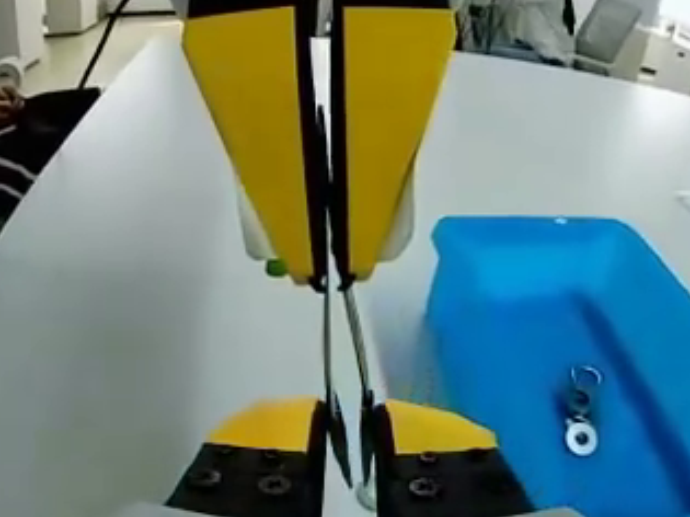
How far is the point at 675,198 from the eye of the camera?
0.38m

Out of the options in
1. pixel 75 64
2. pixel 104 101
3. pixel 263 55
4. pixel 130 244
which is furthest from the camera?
pixel 75 64

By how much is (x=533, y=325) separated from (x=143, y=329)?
195 mm

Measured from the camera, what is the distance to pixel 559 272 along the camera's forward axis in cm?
23.5

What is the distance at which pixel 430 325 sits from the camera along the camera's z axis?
0.736 ft

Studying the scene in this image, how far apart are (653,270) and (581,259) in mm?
43

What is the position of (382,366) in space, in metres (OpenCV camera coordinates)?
(0.016, 0.049, 0.205)

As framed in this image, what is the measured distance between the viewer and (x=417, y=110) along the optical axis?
75 mm

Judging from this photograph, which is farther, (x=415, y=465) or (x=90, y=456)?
(x=90, y=456)

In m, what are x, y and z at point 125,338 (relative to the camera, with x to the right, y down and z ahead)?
(-0.101, 0.040, 0.196)

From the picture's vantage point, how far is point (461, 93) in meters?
0.52

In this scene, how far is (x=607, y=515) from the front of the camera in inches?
5.69

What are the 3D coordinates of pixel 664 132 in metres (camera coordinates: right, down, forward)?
(0.467, -0.167, 0.539)

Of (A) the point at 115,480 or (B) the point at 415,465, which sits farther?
(A) the point at 115,480

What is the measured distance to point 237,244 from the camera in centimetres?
25.9

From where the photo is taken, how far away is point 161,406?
0.17m

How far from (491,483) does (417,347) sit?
0.14 m

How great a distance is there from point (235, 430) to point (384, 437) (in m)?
0.03

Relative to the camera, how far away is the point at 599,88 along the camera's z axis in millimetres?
664

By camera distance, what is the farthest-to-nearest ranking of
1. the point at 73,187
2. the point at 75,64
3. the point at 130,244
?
the point at 75,64 → the point at 73,187 → the point at 130,244

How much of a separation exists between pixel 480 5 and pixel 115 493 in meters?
2.32

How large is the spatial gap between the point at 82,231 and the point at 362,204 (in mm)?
236

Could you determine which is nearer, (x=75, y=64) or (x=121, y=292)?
(x=121, y=292)
